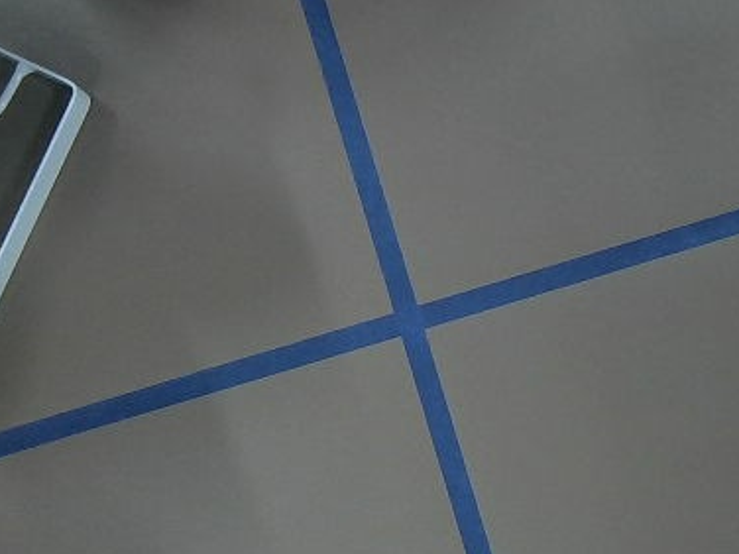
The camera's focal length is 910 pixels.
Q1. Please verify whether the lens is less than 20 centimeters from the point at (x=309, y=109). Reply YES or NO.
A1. NO

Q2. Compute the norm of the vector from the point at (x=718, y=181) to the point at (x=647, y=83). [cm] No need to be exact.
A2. about 5 centimeters

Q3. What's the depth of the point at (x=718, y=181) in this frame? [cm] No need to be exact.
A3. about 37 centimeters

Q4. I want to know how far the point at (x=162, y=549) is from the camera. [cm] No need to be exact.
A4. about 37 centimeters

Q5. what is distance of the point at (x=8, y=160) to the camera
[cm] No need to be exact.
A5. about 39 centimeters

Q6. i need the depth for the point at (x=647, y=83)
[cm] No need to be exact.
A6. about 38 centimeters

